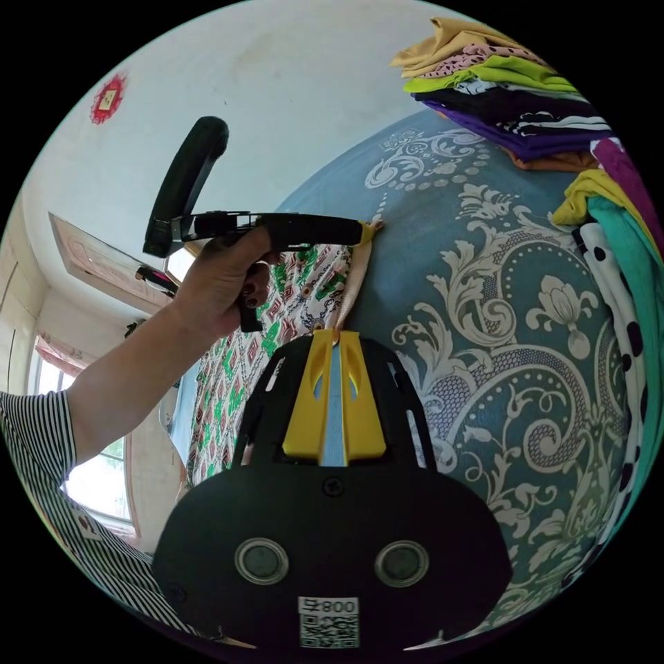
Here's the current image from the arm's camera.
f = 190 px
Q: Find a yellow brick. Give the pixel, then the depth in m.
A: No yellow brick in this image
